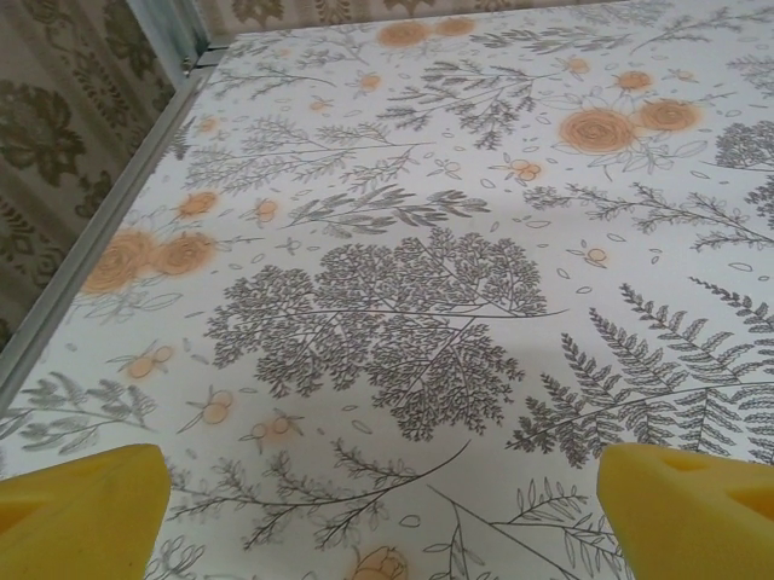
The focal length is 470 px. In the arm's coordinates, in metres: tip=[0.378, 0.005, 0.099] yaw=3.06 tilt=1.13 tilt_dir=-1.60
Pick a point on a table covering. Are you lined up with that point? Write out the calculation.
Table covering: pixel (437, 259)
Where the gripper would land, going straight down: (429, 545)
Offset right in the image ≈ 0.010 m
Offset up in the image ≈ 0.124 m
Image right, in the arm's axes = (cos(yaw), sin(yaw)) = (cos(3.06), sin(3.06)) = (-0.997, 0.082)
Image up, in the arm's axes = (-sin(yaw), cos(yaw)) = (-0.082, -0.997)
Move = offset right * image right + offset up * image up = 0.010 * (-0.997, 0.082) + 0.124 * (-0.082, -0.997) = (-0.020, -0.123) m
New position = tip + move = (0.378, 0.005) + (-0.020, -0.123) = (0.358, -0.118) m
Length of the move = sqrt((-0.020)^2 + (-0.123)^2) = 0.125 m
Lined up (within 0.02 m)? 0.125 >= 0.02, so no
